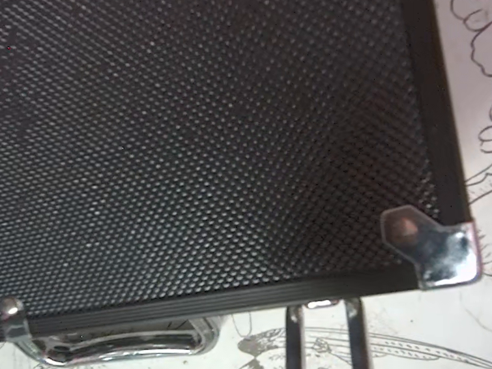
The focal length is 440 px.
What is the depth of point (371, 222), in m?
0.114
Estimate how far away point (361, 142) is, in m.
0.112
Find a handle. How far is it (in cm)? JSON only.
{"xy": [122, 345], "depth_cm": 21.4}
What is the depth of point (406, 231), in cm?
11.1
